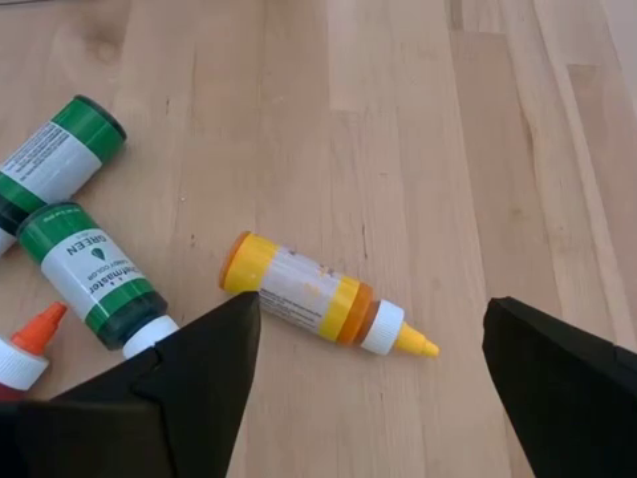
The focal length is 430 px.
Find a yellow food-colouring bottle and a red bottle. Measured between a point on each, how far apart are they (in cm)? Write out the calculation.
Yellow food-colouring bottle: pixel (311, 296), depth: about 21.6 cm
Red bottle: pixel (9, 363), depth: about 19.4 cm
Gap across the image: about 13.9 cm
Depth gap = 21.6 - 19.4 = 2.2 cm
Distance = sqrt(gap across the image^2 + depth gap^2) = sqrt(13.9^2 + 2.2^2) = 14.1 cm
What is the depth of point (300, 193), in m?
0.271
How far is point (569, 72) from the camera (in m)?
0.334
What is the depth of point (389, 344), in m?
0.218
